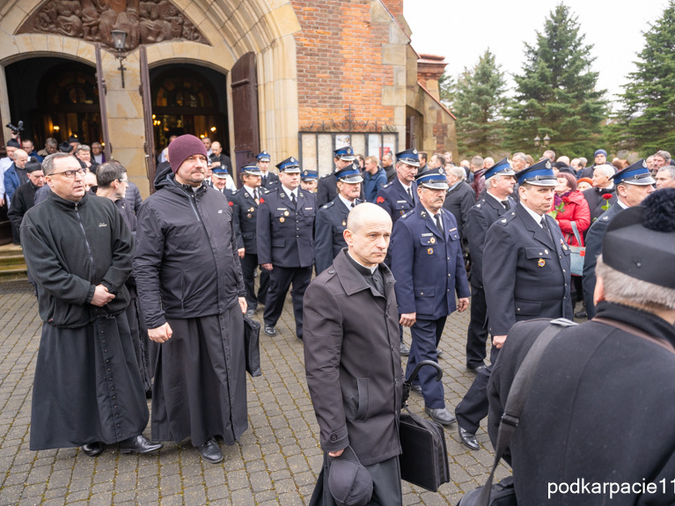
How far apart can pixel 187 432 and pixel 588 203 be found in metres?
5.91

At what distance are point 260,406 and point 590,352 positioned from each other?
3.76m

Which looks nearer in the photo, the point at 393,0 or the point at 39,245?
the point at 39,245

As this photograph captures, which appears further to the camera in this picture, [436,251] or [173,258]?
[436,251]

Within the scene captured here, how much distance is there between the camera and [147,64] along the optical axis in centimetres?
1054

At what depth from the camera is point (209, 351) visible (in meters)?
3.78

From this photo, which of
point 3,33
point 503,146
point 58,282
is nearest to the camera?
point 58,282

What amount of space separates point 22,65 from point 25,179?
692cm

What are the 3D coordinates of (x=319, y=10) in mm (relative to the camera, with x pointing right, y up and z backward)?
(-394, 5182, -11056)

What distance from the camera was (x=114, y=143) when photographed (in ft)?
40.1

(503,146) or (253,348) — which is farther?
(503,146)

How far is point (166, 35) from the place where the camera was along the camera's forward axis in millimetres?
11865

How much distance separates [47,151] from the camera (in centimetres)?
1205

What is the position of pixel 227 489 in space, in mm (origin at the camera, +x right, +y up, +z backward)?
(-738, -1588, -3479)

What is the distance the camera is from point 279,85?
11.1m

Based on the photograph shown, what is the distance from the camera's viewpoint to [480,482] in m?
3.53

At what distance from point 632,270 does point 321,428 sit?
1.52 m

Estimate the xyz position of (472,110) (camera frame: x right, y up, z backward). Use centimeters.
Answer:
(949, 1005, -3650)

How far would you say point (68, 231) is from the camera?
3.70 meters

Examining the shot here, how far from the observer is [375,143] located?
38.8 feet

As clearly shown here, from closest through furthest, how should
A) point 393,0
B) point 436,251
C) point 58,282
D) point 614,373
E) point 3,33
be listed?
point 614,373 → point 58,282 → point 436,251 → point 3,33 → point 393,0

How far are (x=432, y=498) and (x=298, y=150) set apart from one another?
348 inches

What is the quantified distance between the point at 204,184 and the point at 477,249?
9.68 ft
